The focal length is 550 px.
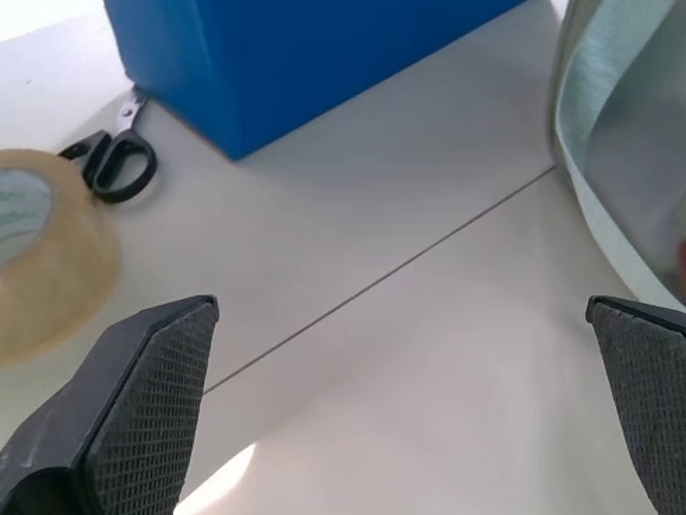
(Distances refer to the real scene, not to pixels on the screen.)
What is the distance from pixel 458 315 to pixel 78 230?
18.3cm

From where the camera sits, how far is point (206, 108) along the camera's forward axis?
1.017ft

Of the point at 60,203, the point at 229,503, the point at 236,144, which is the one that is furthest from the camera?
the point at 236,144

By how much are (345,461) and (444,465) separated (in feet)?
0.13

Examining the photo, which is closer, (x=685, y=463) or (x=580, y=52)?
(x=685, y=463)

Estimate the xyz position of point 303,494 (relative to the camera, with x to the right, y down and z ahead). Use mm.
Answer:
(-15, 90, 205)

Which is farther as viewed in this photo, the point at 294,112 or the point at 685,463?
the point at 294,112

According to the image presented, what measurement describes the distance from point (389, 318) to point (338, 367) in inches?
1.34

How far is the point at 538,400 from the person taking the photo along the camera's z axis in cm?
22.0

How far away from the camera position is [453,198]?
30.2 centimetres

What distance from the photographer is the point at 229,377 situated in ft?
0.79

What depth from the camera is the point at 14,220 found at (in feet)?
0.89

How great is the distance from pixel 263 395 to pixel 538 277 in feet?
0.46

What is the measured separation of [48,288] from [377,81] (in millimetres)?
242

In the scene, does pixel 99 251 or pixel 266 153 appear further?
pixel 266 153

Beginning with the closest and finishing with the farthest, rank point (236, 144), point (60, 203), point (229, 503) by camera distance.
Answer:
point (229, 503) < point (60, 203) < point (236, 144)

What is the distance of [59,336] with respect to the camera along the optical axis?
25.3cm

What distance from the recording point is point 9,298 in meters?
0.23

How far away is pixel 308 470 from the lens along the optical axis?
211 mm

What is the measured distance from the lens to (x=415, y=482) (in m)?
0.20

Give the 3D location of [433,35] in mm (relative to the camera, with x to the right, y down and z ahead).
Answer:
(63, -154, 385)

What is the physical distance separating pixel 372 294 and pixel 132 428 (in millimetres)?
204

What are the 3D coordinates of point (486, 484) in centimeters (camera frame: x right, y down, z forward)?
(5.3, 8.5, 19.9)
